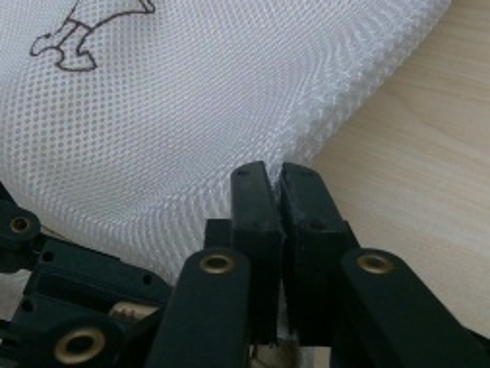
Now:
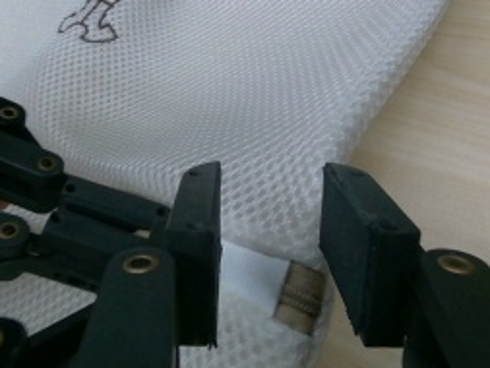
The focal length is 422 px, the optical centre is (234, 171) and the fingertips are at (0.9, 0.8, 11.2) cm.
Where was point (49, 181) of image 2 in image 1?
[23, 245]
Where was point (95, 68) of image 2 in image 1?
[72, 101]
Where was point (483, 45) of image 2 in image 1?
[470, 104]
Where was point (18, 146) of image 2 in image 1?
out of view
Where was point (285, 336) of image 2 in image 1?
out of view
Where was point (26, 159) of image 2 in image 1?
out of view
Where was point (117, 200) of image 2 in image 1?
[100, 268]
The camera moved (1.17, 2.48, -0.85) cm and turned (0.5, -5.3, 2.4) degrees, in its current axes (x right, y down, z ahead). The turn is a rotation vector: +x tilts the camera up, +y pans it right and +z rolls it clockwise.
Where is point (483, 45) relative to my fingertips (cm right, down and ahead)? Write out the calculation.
Same point in image 1: (470, 104)
Lens distortion: small
Corrected for the turn = (470, 104) rotated by (-0.5, 5.3, -2.4) degrees = (521, 93)
Shift in y = 93 - 45 = 48 px
Pixels from centre = 93 - 171 = -78 px
Depth = (focal length × move down - pixels from centre × move ahead) / shift = (422 × 2.48 - (-78) × (-0.85)) / 48 = (1046.56 - 66.3) / 48 = 980.26 / 48 = 20.4 cm
Right of the camera = (x - centre x) × depth / focal length = (483 - 234) × 20.4 / 422 = 12.0 cm
Down from the camera = (y - centre y) × depth / focal length = (45 - 171) × 20.4 / 422 = -6.1 cm
From the fingertips = (right, down, depth) - fingertips = (12.0, -6.1, 20.4) - (0.9, 0.8, 11.2) = (11.1, -6.9, 9.2) cm
Between the fingers? no
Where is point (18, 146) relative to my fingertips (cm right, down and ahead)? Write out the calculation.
Same point in image 1: out of view, so can't triangulate
Depth ≈ 13.8 cm
Right of the camera = (x - centre x) × depth / focal length = (18 - 234) × 13.8 / 422 = -7.1 cm
Down from the camera = (y - centre y) × depth / focal length = (146 - 171) × 13.8 / 422 = -0.8 cm
From the fingertips = (right, down, depth) - fingertips = (-7.1, -0.8, 13.8) - (0.9, 0.8, 11.2) = (-8.0, -1.6, 2.6) cm
Between the fingers? no
